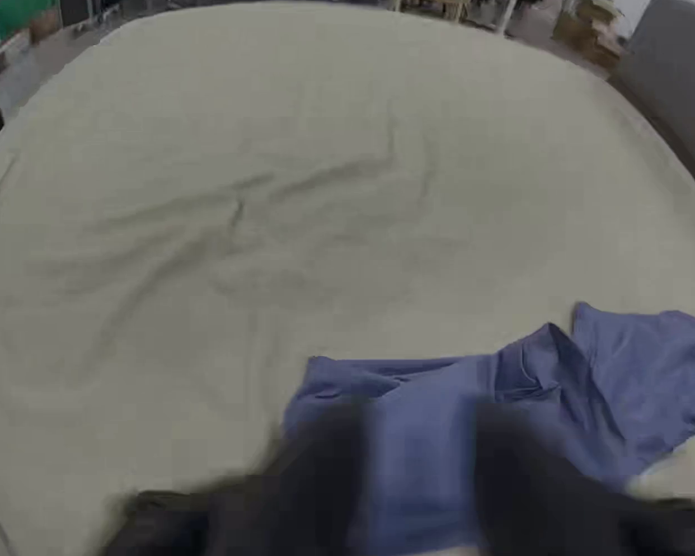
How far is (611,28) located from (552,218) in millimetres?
5793

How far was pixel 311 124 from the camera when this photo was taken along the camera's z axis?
40.4cm

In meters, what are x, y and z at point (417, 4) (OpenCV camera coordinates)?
(0.535, -2.768, 2.383)

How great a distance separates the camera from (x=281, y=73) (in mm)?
491

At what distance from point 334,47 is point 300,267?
559 millimetres

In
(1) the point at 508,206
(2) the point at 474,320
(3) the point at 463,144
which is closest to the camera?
(2) the point at 474,320

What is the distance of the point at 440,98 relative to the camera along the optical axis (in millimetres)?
470

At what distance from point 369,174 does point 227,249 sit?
0.578 feet

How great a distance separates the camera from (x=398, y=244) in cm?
30.3

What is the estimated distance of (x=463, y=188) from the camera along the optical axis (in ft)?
1.15

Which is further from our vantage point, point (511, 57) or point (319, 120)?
point (511, 57)

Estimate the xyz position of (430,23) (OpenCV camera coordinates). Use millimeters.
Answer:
(215, -813, 775)

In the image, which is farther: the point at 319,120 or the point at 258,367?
the point at 319,120

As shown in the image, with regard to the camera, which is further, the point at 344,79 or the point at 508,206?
the point at 344,79

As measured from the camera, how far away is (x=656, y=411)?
19.0 centimetres

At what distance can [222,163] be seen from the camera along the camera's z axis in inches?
14.02

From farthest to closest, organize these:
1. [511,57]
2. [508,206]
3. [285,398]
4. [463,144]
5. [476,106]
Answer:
[511,57], [476,106], [463,144], [508,206], [285,398]

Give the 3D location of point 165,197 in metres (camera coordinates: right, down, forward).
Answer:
(-0.212, -0.087, 0.327)

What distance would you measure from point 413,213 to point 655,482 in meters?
0.39

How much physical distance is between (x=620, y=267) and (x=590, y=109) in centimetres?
54.9

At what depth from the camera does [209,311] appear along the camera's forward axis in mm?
260

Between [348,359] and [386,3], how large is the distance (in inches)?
150.13

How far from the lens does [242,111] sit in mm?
420
